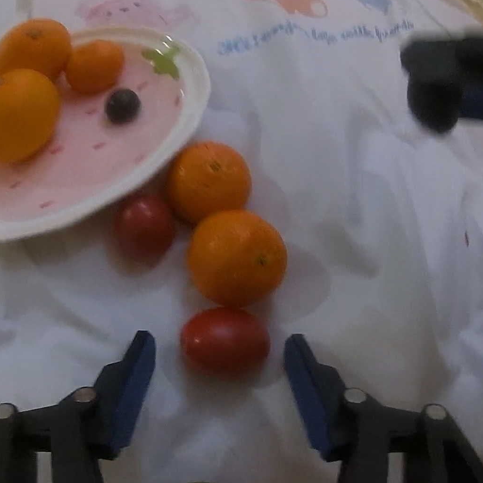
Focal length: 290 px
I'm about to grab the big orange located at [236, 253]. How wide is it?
A grasp on the big orange located at [236, 253] requires a jaw opening of about 0.041 metres.

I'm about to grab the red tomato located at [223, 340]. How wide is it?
A grasp on the red tomato located at [223, 340] requires a jaw opening of about 0.037 metres.

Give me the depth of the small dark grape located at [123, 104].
Seen from the camera, the small dark grape located at [123, 104] lies at a depth of 0.155 metres.

